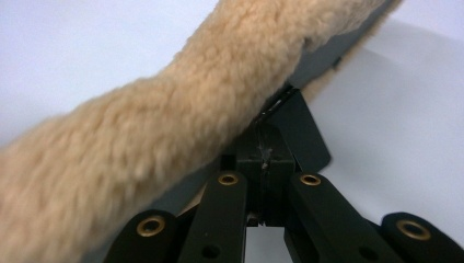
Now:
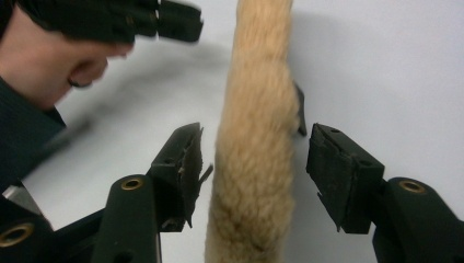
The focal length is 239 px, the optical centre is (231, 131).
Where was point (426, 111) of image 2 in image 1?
[460, 178]
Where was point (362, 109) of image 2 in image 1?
[375, 162]
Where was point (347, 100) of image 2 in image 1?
[355, 145]
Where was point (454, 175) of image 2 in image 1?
out of view
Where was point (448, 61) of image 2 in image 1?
out of view
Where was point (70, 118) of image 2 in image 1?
out of view
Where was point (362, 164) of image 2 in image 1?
on the gripper
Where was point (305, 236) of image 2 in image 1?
out of view
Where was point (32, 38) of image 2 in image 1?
out of view
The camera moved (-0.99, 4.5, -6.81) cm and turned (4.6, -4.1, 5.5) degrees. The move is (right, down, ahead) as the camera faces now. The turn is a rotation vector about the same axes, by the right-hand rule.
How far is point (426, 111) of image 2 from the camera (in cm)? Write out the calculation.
In image 1: (460, 178)
Lens distortion: small
Corrected for the turn = (460, 178) rotated by (-4.6, 4.1, -5.5) degrees = (504, 177)
Parallax in x = 504 − 426 = 78 px
Pixels from centre = 504 − 231 = 273 px
Depth = (focal length × move right − pixels from centre × move ahead) ÷ parallax = (239 × (-0.99) − 273 × (-6.81)) ÷ 78 = (-236.61 − (-1859.13)) ÷ 78 = 1622.52 ÷ 78 = 20.8 cm
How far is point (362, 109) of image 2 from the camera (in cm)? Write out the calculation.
In image 1: (375, 162)
Lens distortion: small
Corrected for the turn = (375, 162) rotated by (-4.6, 4.1, -5.5) degrees = (405, 168)
Parallax in y = 168 − 109 = 59 px
Pixels from centre = 168 − 131 = 37 px
Depth = (focal length × move down − pixels from centre × move ahead) ÷ parallax = (239 × 4.5 − 37 × (-6.81)) ÷ 59 = (1075.5 − (-251.97)) ÷ 59 = 1327.47 ÷ 59 = 22.5 cm
